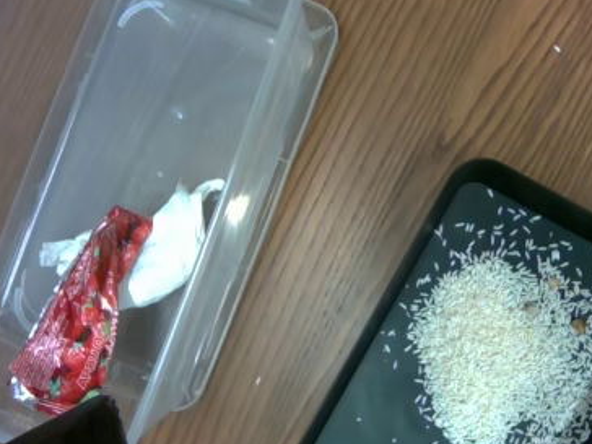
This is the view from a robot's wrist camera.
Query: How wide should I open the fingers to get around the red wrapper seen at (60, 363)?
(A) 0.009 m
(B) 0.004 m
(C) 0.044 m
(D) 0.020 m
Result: (C)
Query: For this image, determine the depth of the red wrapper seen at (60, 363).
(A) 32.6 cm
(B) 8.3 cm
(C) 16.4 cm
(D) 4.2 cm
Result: (A)
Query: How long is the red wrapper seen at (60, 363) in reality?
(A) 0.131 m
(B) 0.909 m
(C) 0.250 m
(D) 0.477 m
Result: (A)
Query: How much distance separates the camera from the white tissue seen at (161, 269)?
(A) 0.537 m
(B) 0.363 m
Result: (B)
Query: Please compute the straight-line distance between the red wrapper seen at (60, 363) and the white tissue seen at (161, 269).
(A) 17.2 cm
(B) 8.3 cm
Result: (B)
